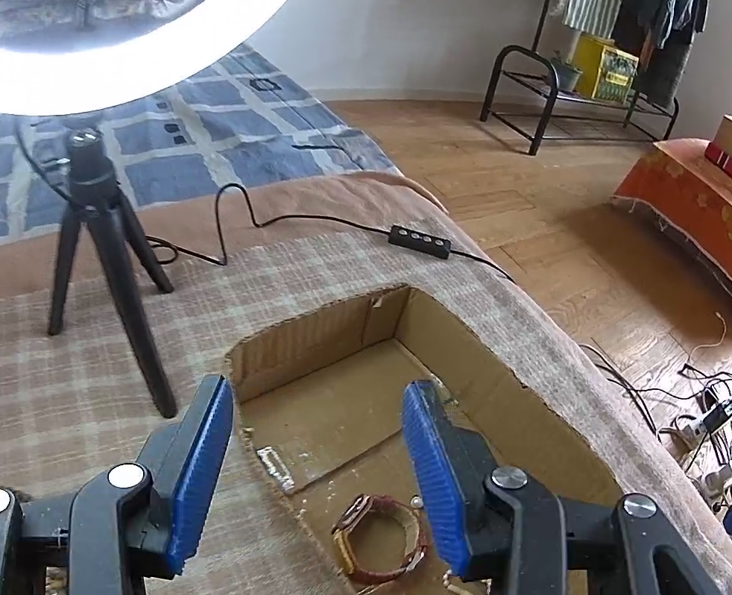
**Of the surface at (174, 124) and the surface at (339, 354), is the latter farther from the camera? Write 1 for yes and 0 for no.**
0

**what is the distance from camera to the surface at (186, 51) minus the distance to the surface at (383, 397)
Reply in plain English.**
Depth difference is -5.7 in.

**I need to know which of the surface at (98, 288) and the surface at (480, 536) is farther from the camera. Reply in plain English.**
The surface at (98, 288) is deeper.

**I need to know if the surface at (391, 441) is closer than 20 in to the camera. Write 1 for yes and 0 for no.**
1

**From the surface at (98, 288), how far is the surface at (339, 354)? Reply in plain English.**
About 9.0 in apart.

